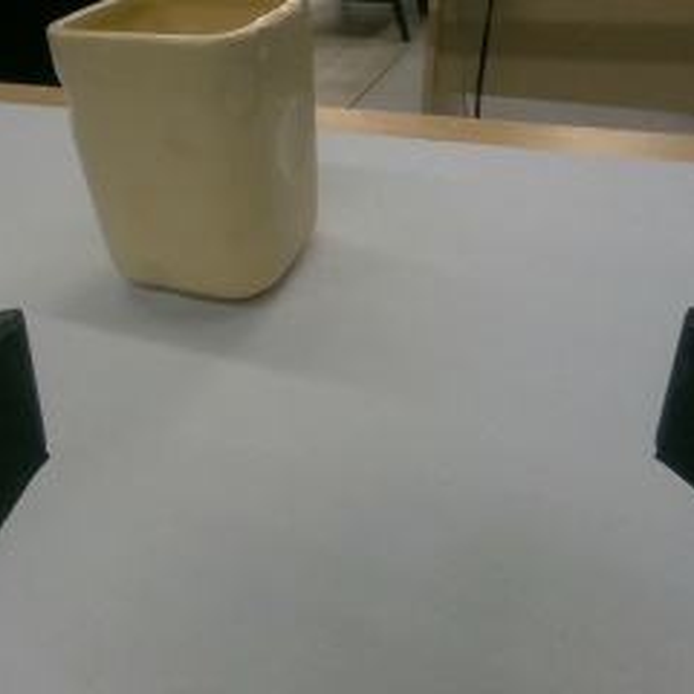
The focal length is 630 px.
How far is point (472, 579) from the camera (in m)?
0.174
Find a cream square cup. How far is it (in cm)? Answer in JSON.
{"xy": [186, 70], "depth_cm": 21.3}
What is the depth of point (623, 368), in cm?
23.5
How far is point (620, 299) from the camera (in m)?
0.270
